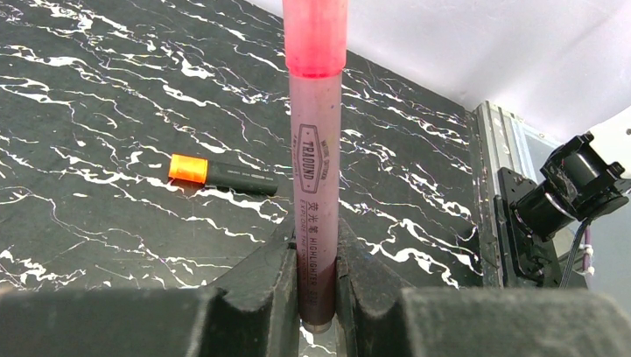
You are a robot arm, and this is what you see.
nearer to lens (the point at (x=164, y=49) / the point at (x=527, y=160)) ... the point at (x=164, y=49)
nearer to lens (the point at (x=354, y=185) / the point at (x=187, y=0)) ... the point at (x=354, y=185)
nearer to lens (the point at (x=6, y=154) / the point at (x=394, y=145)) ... the point at (x=6, y=154)
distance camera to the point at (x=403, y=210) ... 17.9 inches
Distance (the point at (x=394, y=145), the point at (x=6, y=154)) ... 16.8 inches
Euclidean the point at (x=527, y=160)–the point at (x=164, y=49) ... 23.5 inches
